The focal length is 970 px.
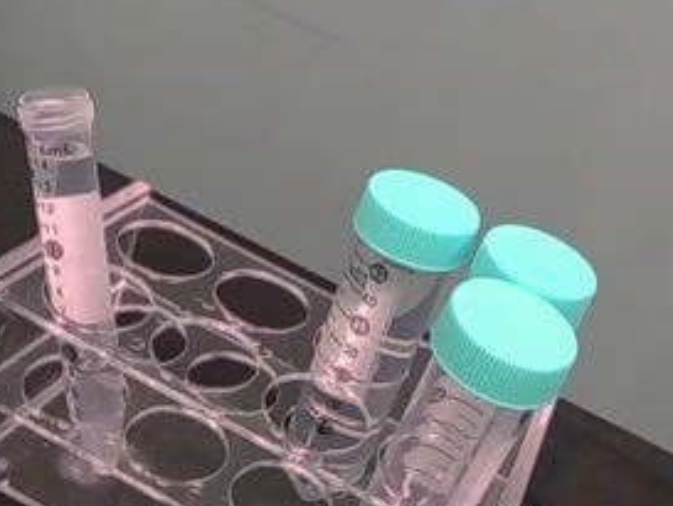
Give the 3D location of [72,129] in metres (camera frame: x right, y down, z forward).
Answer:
(-0.066, -0.031, 0.251)

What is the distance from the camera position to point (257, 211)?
2.895 feet

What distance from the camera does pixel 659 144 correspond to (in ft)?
2.340

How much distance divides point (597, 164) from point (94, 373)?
0.543 meters

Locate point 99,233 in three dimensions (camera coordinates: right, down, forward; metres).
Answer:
(-0.064, -0.006, 0.272)

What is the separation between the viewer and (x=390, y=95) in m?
0.785

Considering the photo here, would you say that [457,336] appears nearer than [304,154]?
Yes

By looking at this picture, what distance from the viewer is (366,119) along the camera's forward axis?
2.635 feet

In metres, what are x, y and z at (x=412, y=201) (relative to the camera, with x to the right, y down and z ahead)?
(0.021, -0.014, 0.268)

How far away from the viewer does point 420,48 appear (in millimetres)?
759

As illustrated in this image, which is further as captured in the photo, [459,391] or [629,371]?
[629,371]

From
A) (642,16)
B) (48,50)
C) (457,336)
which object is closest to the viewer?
(457,336)

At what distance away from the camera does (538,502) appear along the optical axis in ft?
1.154

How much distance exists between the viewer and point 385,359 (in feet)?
0.935

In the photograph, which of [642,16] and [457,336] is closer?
[457,336]

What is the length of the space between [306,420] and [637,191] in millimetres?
510

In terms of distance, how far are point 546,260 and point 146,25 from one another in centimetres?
65.4

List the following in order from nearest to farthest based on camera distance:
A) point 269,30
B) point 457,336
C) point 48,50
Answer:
point 457,336, point 269,30, point 48,50

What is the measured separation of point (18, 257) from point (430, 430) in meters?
0.120

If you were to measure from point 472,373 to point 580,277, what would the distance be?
0.175 ft

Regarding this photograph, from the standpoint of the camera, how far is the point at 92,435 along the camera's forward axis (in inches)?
11.53

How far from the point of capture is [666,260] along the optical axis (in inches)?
29.52

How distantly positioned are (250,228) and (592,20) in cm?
36.3
